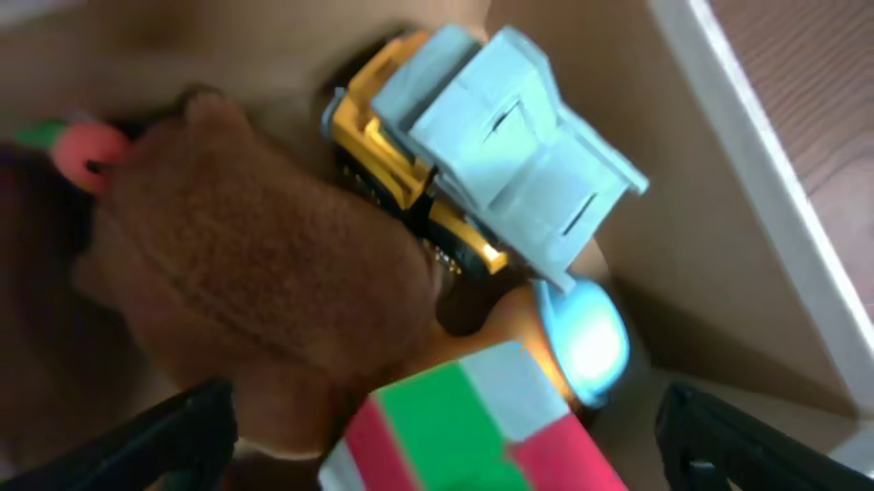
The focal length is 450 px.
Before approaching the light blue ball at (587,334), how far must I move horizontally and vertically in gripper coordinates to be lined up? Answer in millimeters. right: 51 mm, down: 21 mm
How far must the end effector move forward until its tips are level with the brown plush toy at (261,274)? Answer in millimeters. 23 mm
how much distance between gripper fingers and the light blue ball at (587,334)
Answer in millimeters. 76 mm
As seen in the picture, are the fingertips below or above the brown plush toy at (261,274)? below
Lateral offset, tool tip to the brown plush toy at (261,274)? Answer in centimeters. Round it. left: 4 cm
